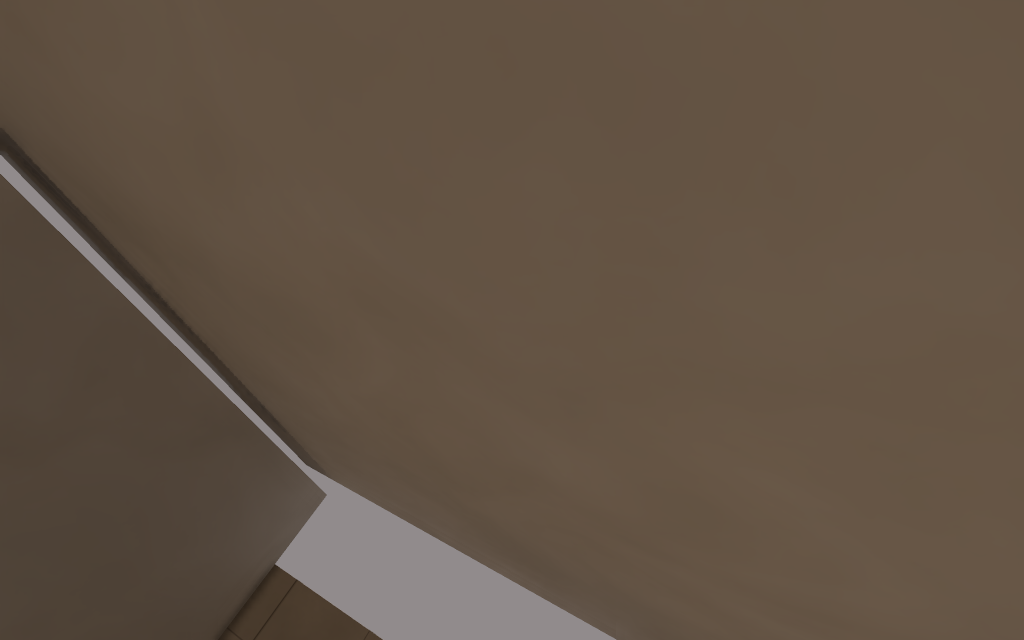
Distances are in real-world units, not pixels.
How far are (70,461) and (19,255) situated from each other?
0.427 m

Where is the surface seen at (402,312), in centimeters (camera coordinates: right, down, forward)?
(-12.6, -0.9, 59.7)

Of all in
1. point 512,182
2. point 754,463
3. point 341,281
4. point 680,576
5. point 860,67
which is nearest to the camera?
point 860,67

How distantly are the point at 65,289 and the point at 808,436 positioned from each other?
119.1 cm

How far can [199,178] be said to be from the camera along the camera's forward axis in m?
0.604

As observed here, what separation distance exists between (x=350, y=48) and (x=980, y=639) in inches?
29.76

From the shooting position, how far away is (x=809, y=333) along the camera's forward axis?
1.091 feet

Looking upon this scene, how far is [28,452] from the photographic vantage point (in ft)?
3.185

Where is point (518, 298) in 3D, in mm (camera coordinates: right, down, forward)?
(6, -19, 463)

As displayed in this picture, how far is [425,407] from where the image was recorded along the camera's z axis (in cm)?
79.4

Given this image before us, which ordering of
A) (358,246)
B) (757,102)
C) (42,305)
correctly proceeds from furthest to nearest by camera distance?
(42,305) → (358,246) → (757,102)

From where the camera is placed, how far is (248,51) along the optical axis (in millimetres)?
401

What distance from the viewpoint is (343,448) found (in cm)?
132.6

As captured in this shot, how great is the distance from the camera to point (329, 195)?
493mm

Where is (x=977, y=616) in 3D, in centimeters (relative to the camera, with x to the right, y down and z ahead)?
(42.3, 26.9, 47.1)

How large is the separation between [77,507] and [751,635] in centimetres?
130.9

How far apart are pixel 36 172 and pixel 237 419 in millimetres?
703

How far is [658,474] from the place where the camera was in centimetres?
57.6

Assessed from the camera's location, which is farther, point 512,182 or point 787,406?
point 787,406

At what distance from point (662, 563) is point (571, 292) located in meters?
0.558

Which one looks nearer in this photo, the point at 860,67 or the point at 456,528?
the point at 860,67

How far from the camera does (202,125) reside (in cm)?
51.5

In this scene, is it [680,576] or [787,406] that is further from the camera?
[680,576]
